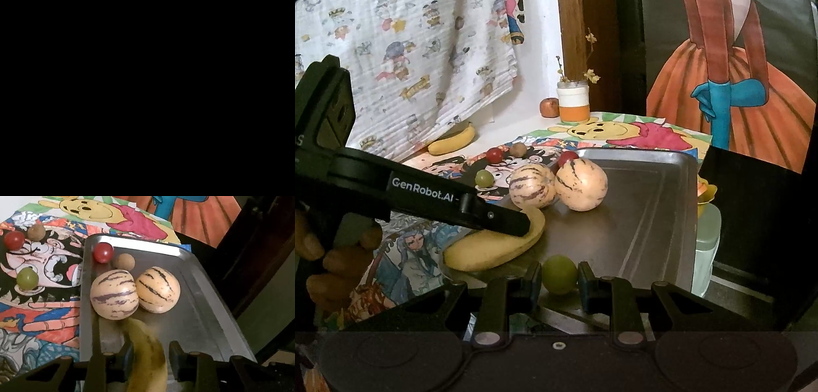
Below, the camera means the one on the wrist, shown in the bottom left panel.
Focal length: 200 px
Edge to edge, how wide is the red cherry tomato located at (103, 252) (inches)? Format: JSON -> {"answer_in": 1.2}
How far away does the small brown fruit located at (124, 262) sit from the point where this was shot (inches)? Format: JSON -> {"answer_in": 10.5}
